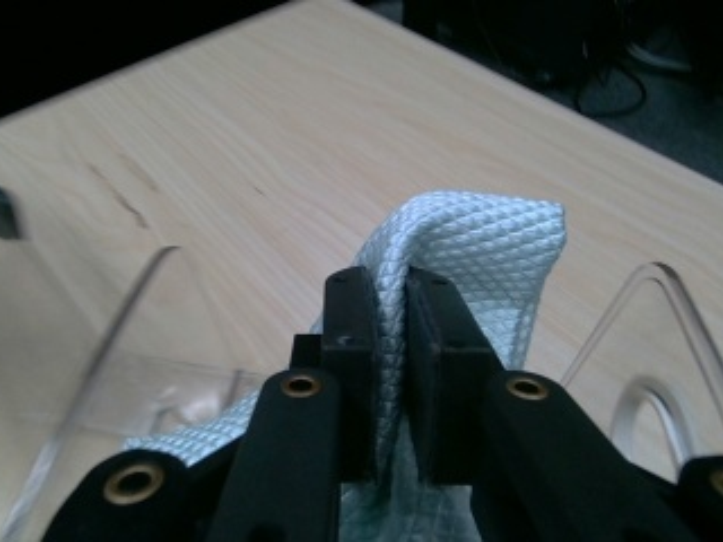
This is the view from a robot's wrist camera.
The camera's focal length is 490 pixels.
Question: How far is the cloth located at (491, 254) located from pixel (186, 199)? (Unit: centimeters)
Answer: Looks like 30.0 centimeters.

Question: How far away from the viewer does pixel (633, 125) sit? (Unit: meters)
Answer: It's 1.535 meters away.

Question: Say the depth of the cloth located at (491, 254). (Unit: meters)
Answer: 0.109 meters or so.

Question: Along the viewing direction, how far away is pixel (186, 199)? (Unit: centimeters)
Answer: It's about 35.9 centimeters away.

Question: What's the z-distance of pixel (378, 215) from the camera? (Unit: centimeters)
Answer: 35.2 centimeters or so.

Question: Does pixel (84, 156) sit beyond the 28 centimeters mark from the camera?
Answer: yes

